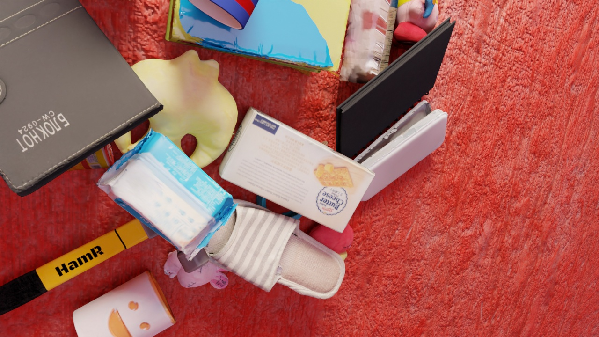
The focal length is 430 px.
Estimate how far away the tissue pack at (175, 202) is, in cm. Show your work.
Edge pixels: (124, 154), (213, 234)
Real span ≈ 14.3 cm
Apparent span = √((213 − 124)² + (234 − 154)²) = 120 px
Depth = focal length × real span ÷ apparent span = 430 × 14.3 ÷ 120 = 51.2 cm
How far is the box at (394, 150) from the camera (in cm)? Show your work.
Edge pixels: (362, 197), (446, 125)
Real span ≈ 19.4 cm
Apparent span = √((446 − 362)² + (197 − 125)²) = 111 px
Depth = focal length × real span ÷ apparent span = 430 × 19.4 ÷ 111 = 75.2 cm
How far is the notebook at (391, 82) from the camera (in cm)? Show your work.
Edge pixels: (336, 125), (455, 23)
Real span ≈ 24.8 cm
Apparent span = √((455 − 336)² + (125 − 23)²) = 157 px
Depth = focal length × real span ÷ apparent span = 430 × 24.8 ÷ 157 = 67.9 cm
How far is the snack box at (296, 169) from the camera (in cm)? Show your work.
Edge pixels: (232, 140), (358, 203)
Real span ≈ 20.9 cm
Apparent span = √((358 − 232)² + (203 − 140)²) = 141 px
Depth = focal length × real span ÷ apparent span = 430 × 20.9 ÷ 141 = 63.7 cm
